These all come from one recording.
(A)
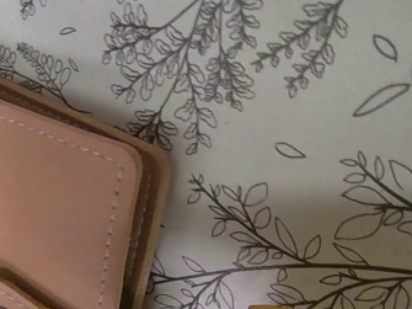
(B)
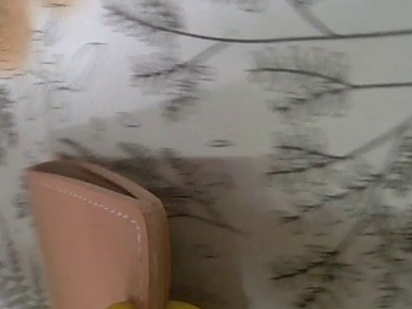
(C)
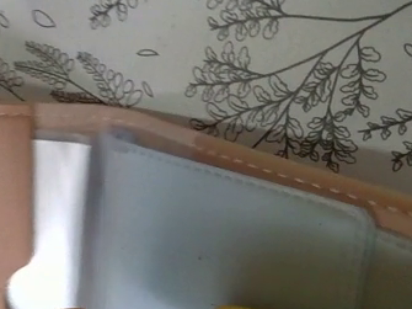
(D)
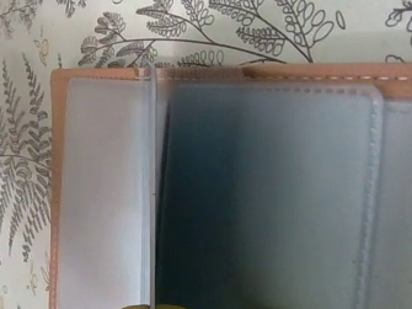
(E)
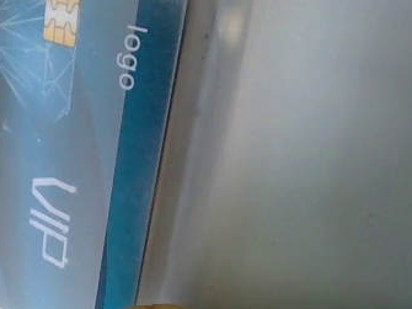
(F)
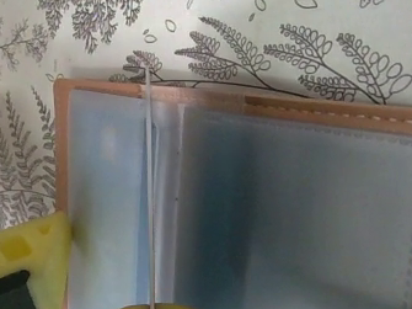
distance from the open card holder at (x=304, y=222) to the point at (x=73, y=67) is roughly 5 inches
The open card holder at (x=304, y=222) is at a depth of 4 inches.
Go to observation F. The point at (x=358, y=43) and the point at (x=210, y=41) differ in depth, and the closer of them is the point at (x=358, y=43).
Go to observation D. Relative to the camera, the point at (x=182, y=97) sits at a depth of 5 inches.
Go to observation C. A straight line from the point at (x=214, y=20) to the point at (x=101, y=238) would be 2 inches long.
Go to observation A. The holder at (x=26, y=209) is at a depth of 4 inches.
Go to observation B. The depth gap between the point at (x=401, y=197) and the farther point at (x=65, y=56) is 2 inches.
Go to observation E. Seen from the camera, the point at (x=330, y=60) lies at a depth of 3 inches.
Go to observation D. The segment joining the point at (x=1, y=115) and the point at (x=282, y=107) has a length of 8 inches.
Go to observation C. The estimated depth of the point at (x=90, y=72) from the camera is 4 inches.
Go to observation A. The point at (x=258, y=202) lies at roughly 4 inches from the camera.
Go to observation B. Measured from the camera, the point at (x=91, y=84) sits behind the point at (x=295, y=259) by 1 inch.
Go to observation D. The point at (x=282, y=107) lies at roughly 4 inches from the camera.
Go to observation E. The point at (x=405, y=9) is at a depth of 3 inches.
